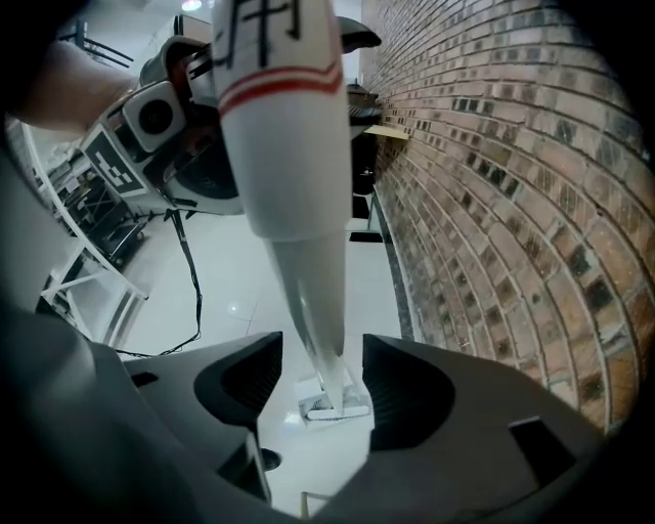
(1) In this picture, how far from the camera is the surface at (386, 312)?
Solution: 30.5 inches.
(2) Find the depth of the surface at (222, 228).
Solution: 47.8 inches.
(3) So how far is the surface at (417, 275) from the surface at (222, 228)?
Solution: 58.3 inches.
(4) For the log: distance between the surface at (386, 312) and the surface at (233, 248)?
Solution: 43.7 inches.
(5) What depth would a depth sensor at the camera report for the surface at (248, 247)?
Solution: 42.1 inches.
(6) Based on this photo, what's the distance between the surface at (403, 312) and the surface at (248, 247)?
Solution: 42.8 inches.
